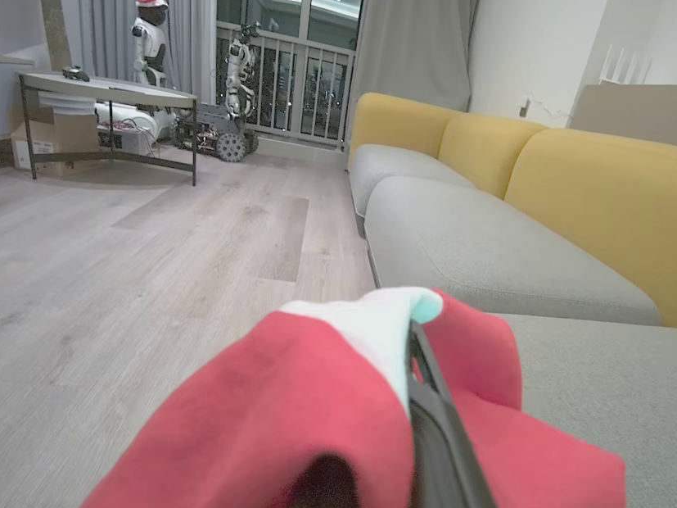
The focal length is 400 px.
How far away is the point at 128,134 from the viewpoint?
9.146ft

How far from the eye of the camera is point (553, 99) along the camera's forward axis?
208.3 cm

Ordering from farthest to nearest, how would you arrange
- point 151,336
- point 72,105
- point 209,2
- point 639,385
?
point 209,2 → point 72,105 → point 151,336 → point 639,385

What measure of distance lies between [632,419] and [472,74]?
11.700 ft

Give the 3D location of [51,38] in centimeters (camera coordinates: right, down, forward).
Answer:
(-168.7, -127.3, 262.2)

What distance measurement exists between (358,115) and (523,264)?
2388mm

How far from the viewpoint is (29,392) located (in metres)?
0.85

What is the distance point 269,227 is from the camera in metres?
1.99

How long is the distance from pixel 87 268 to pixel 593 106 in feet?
6.83

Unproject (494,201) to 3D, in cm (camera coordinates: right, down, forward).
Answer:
(56.8, -18.8, 144.7)

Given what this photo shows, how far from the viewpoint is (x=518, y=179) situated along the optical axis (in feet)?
5.67

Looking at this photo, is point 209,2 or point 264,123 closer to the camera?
point 209,2

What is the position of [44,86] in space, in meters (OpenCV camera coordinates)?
(-1.311, -0.750, 1.998)

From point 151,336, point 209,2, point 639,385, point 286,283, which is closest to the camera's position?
point 639,385

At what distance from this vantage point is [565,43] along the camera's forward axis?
2060mm

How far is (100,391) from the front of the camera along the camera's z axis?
34.46 inches

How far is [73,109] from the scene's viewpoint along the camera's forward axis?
221.3 cm

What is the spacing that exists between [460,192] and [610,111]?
798 mm

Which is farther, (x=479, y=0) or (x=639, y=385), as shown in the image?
(x=479, y=0)

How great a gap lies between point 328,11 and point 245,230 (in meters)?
2.74

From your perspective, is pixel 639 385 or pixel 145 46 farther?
pixel 145 46

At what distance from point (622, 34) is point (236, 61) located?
101.56 inches

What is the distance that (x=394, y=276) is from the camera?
3.592ft
